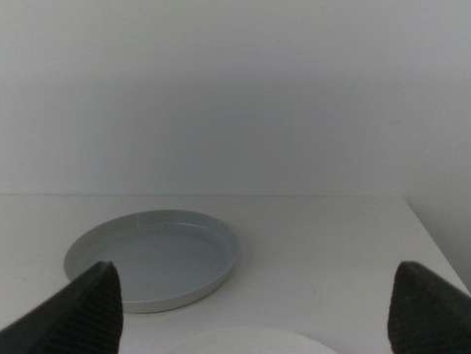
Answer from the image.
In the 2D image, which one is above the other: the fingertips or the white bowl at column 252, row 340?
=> the fingertips
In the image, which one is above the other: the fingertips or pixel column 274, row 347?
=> the fingertips
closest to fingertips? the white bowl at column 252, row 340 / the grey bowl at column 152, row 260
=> the white bowl
